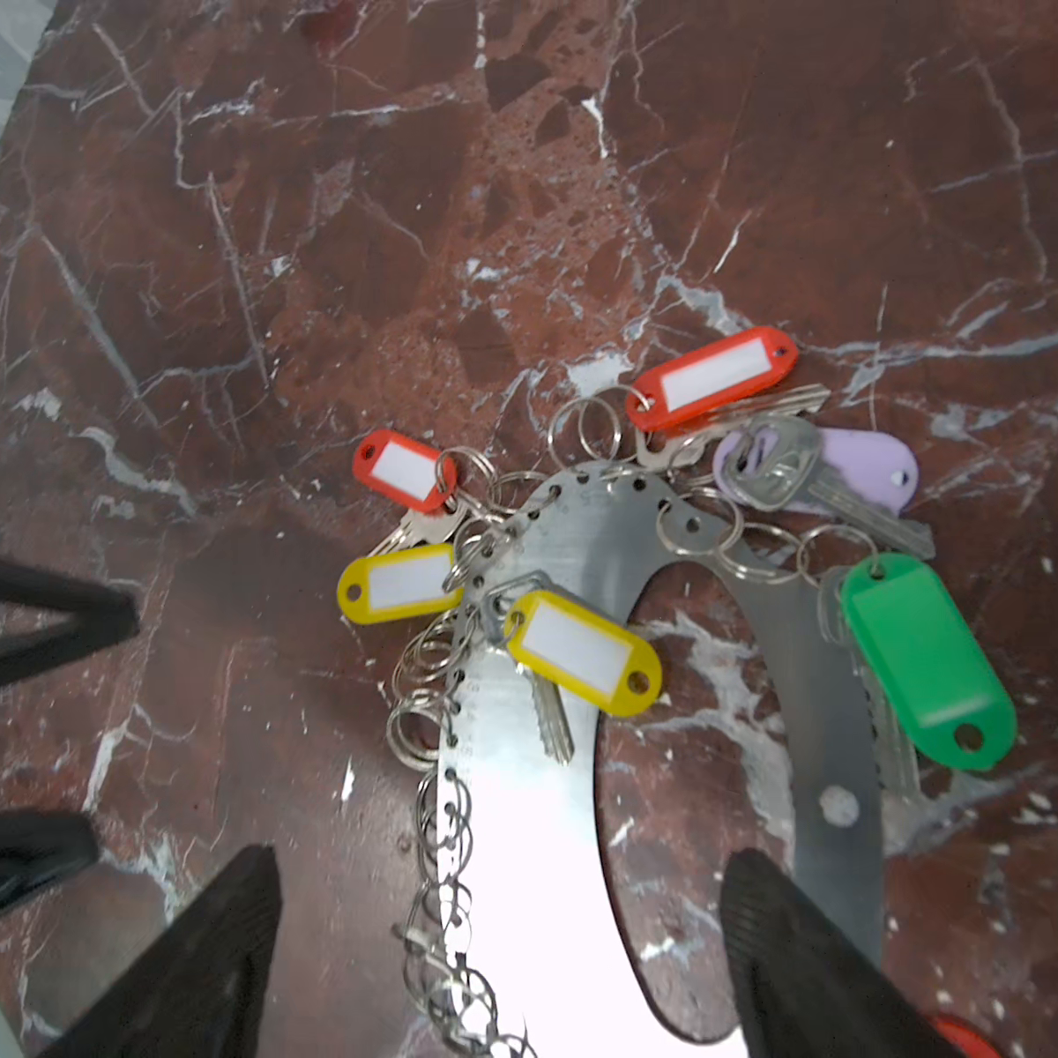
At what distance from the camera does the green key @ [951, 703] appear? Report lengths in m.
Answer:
0.138 m.
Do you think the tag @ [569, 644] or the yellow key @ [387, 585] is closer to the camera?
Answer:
The tag.
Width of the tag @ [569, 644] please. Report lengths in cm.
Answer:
2.3 cm.
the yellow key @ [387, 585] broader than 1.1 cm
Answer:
Yes.
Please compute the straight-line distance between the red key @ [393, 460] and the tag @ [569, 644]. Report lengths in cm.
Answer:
9.4 cm.
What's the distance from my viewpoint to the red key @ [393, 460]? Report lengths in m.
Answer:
0.223 m.
